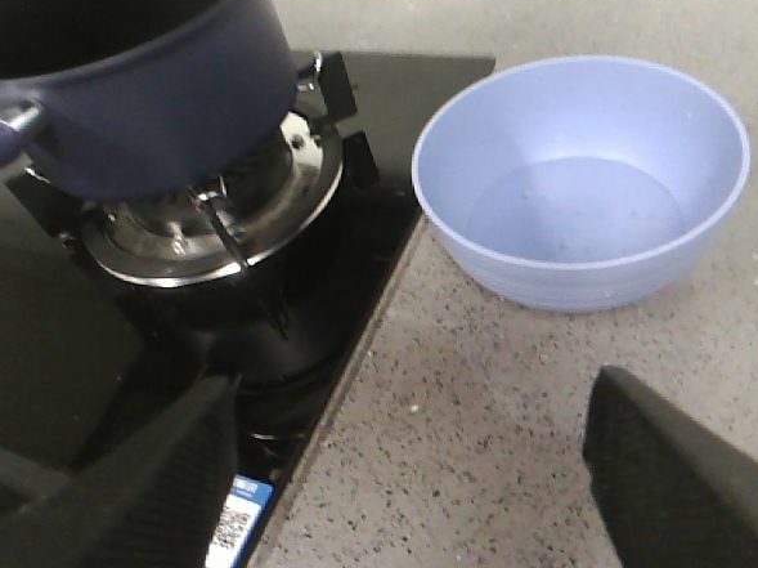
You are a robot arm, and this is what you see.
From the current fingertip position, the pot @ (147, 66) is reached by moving 12cm to the left, 5cm up and 20cm forward.
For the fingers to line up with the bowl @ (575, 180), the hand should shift 9cm to the right.
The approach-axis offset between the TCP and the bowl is 25cm.
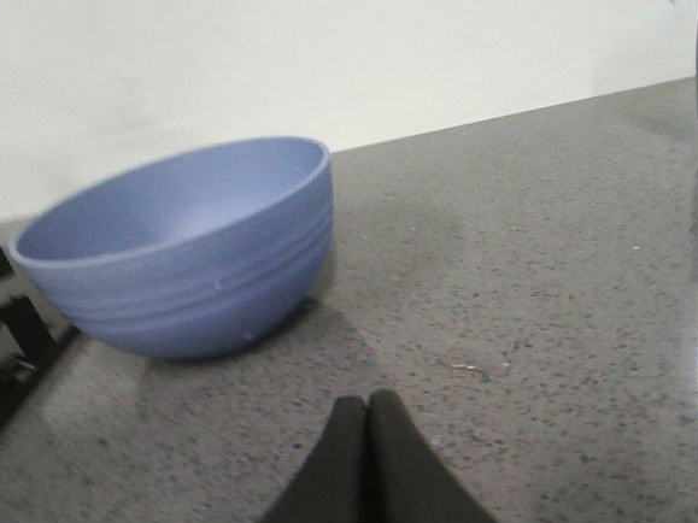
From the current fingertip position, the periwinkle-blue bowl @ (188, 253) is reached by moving 7cm to the left, 0cm up and 11cm forward.
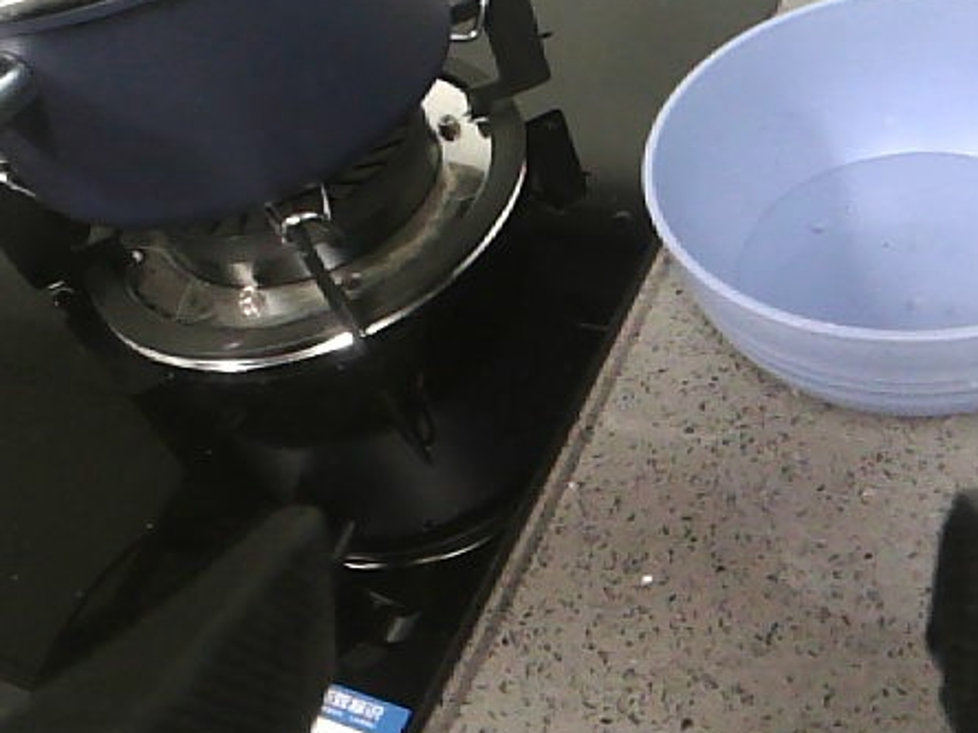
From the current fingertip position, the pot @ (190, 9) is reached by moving 12cm to the left, 4cm up and 20cm forward.
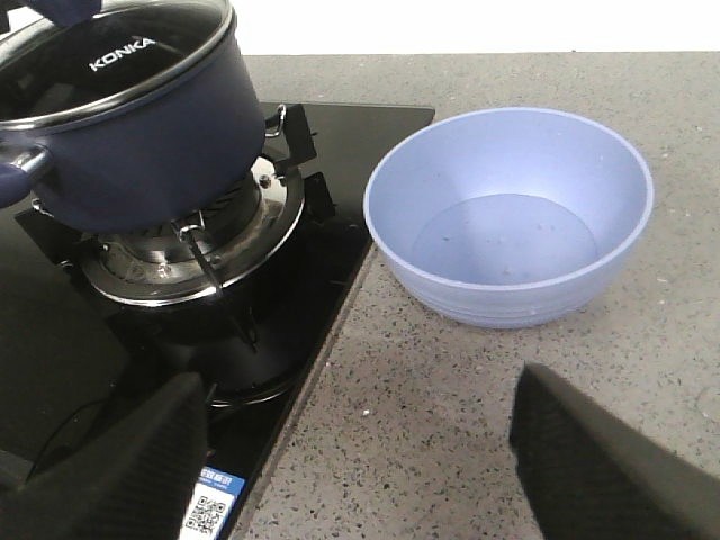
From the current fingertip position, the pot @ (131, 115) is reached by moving 12cm to the left, 4cm up and 20cm forward.
